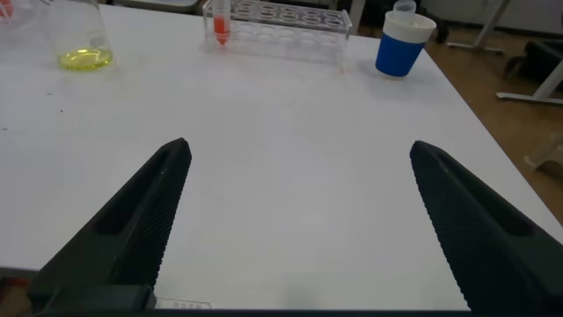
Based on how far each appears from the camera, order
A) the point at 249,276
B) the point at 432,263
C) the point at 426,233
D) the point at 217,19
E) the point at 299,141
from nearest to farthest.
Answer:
the point at 249,276 < the point at 432,263 < the point at 426,233 < the point at 299,141 < the point at 217,19

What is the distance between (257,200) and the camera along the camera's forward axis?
283 mm

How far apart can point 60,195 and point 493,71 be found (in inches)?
119.03

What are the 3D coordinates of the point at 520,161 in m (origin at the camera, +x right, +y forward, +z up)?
(1.314, 1.540, 0.000)

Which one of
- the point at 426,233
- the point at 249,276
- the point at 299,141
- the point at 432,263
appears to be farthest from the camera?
the point at 299,141

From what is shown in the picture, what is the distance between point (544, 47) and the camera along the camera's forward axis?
84.77 inches

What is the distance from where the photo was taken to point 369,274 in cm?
24.1

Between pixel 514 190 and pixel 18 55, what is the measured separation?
703mm

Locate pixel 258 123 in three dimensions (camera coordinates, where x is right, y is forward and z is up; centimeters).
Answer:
(-2.7, 36.9, 4.9)

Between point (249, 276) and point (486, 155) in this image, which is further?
point (486, 155)

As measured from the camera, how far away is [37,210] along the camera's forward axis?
0.249 metres

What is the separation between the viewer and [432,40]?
2.770 m

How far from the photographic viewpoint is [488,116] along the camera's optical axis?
1850 mm

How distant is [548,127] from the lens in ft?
5.992

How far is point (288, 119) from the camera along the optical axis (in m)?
0.383

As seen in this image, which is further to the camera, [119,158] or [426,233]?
[119,158]

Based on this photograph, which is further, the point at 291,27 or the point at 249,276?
the point at 291,27

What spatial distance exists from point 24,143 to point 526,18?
14.663 ft

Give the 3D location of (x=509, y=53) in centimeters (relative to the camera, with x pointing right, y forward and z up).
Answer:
(224.7, 275.3, 105.3)

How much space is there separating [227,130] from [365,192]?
0.178 m

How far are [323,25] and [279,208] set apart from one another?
330 millimetres

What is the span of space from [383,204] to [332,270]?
0.096m

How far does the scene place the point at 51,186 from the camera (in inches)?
10.56
